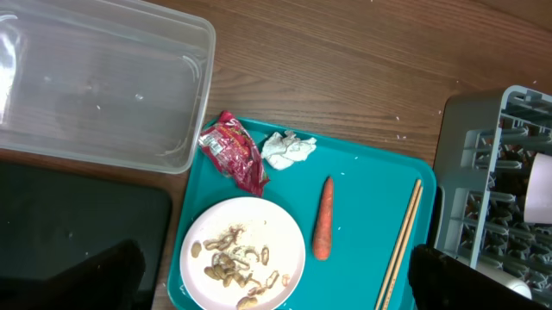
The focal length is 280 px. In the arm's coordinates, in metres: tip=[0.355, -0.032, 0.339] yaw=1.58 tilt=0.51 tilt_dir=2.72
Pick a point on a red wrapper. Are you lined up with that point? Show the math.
Red wrapper: at (227, 143)
Spot straight below the gripper: (225, 178)
Gap right in the picture ≈ 0.000 m
Gap up in the picture ≈ 0.053 m
Picture right, in the arm's axes = (cos(yaw), sin(yaw)) = (cos(1.58), sin(1.58)) = (-0.009, 1.000)
Picture up, in the arm's axes = (-sin(yaw), cos(yaw)) = (-1.000, -0.009)
Move = gap right · picture right + gap up · picture up = 0.000 · (-0.009, 1.000) + 0.053 · (-1.000, -0.009) = (-0.053, 0.000) m
New position = tip + move = (0.355, -0.032) + (-0.053, 0.000) = (0.302, -0.032) m
Distance to move = √((-0.053)² + 0.000²) = 0.053 m
Lined up (within 0.02 m)? 0.053 ≥ 0.02, so no
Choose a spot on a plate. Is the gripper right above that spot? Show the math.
Plate: at (250, 213)
Spot straight below the gripper: (225, 178)
Gap right in the picture ≈ 0.038 m
Gap up in the picture ≈ -0.053 m
Picture right, in the arm's axes = (cos(yaw), sin(yaw)) = (cos(1.58), sin(1.58)) = (-0.009, 1.000)
Picture up, in the arm's axes = (-sin(yaw), cos(yaw)) = (-1.000, -0.009)
Move = gap right · picture right + gap up · picture up = 0.038 · (-0.009, 1.000) + (-0.053) · (-1.000, -0.009) = (0.053, 0.038) m
New position = tip + move = (0.355, -0.032) + (0.053, 0.038) = (0.408, 0.006) m
Distance to move = √(0.053² + 0.038²) = 0.065 m
Lined up (within 0.02 m)? 0.065 ≥ 0.02, so no
